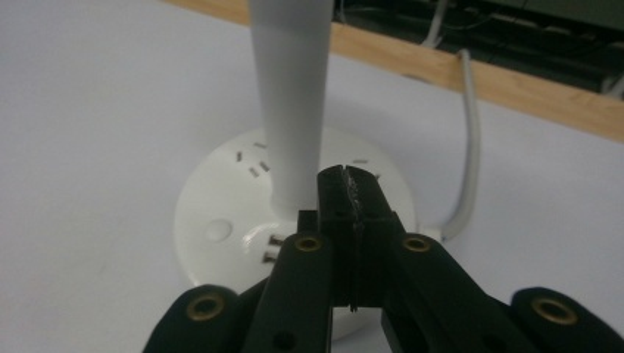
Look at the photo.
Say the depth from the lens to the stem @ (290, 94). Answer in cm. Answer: 10 centimeters
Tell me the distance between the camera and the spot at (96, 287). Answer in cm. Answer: 16 centimeters
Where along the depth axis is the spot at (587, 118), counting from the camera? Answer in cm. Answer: 28 centimeters
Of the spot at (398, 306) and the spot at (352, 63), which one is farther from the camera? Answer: The spot at (352, 63)
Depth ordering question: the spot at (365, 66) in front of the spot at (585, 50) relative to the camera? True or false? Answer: True
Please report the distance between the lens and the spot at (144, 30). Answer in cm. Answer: 32 centimeters
